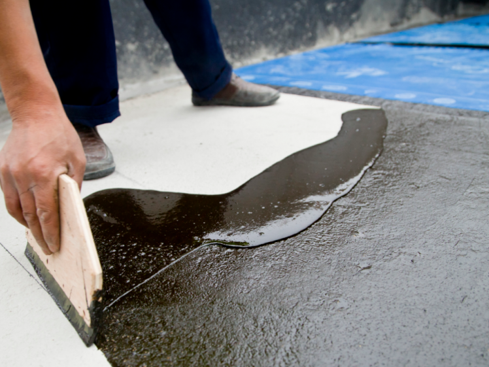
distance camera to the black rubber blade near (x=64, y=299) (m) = 0.52
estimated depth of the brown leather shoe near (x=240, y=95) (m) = 1.15
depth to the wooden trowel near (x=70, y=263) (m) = 0.47
